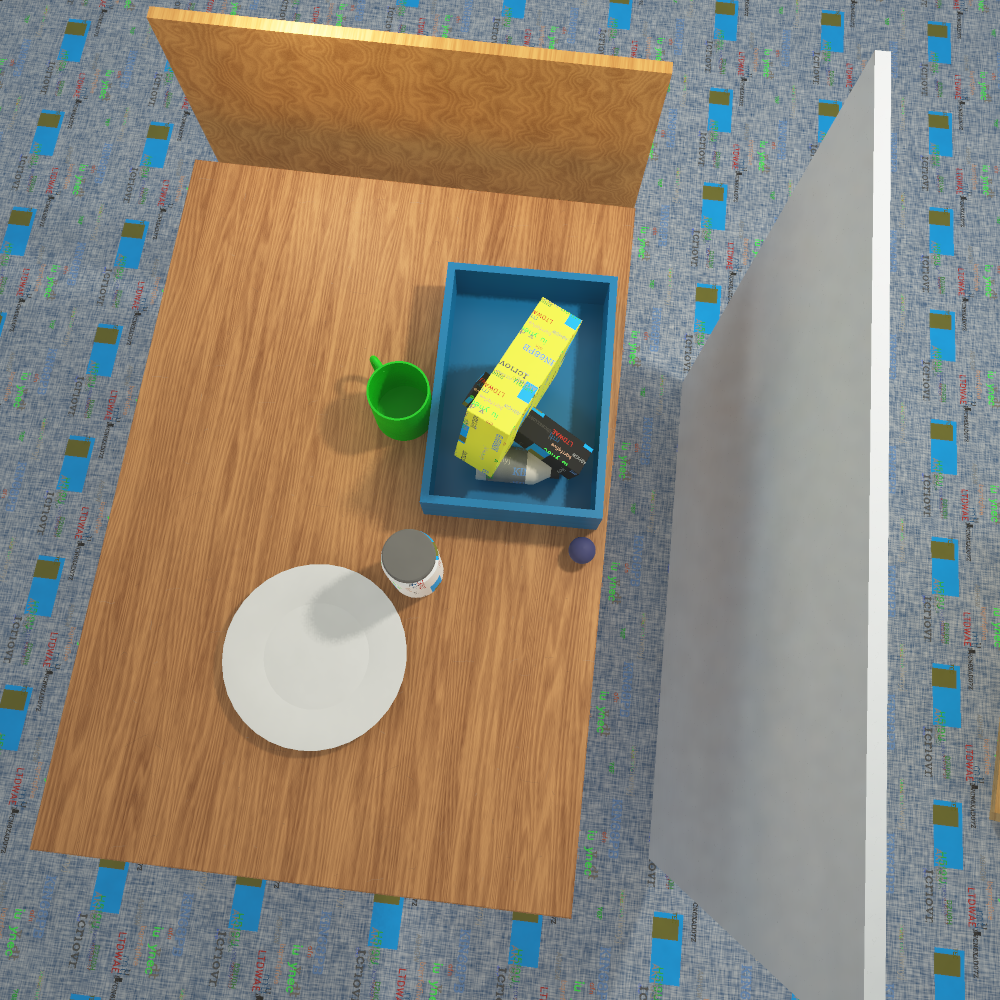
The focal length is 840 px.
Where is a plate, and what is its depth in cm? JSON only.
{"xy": [314, 657], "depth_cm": 120.4}
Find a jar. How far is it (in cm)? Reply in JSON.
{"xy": [412, 563], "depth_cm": 110.2}
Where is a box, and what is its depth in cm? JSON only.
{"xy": [516, 386], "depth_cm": 108.9}
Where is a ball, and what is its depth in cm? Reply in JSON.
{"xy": [582, 550], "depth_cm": 120.9}
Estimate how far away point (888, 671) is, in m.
1.921
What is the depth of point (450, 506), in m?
1.197
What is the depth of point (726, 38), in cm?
234.3
